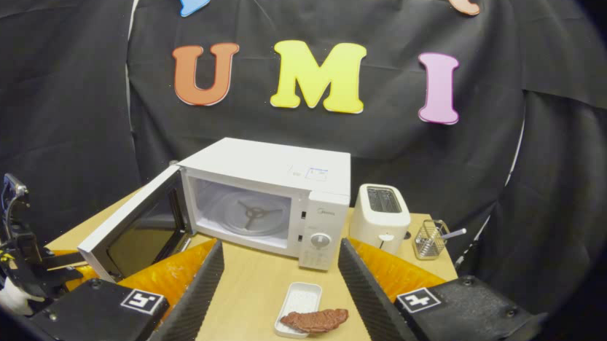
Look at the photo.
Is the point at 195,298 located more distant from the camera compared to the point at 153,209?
no
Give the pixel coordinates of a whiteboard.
There isn't a whiteboard in this view.
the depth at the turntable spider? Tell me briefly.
Maybe 681 mm.
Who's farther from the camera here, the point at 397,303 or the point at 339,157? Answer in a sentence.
It would be the point at 339,157.
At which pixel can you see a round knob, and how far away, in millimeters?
320,240, 479 mm
